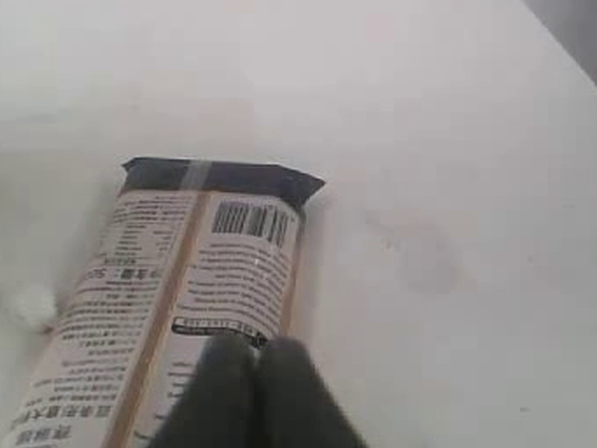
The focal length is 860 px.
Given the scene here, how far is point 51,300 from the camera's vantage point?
1.161 feet

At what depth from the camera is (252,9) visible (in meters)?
0.61

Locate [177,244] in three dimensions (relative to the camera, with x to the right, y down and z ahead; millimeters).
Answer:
(-50, 8, 358)

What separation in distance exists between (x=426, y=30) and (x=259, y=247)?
28.7 cm

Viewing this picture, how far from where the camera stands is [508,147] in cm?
47.0

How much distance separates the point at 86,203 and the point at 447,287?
0.589 ft

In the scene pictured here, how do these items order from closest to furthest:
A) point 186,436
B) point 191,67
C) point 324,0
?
1. point 186,436
2. point 191,67
3. point 324,0

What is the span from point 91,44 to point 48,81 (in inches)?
2.17

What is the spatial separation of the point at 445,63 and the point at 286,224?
0.22m

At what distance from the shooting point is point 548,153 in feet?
1.53

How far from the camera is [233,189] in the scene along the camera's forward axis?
1.275 feet

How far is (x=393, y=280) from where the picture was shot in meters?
0.38

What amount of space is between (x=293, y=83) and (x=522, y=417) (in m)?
0.27

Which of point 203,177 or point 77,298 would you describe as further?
point 203,177

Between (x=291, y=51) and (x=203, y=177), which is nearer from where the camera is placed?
(x=203, y=177)

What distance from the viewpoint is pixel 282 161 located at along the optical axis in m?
0.46

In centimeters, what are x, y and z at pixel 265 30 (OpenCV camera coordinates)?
(-2.3, -13.3, 58.4)

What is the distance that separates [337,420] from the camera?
0.10 m

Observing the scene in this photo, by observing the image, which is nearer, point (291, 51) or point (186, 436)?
point (186, 436)

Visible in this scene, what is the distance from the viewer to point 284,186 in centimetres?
39.7

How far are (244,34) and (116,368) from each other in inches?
12.94

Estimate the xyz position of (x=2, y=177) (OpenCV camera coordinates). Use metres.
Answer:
(-0.154, -0.024, 0.442)

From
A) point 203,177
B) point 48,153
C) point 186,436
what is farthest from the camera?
point 48,153
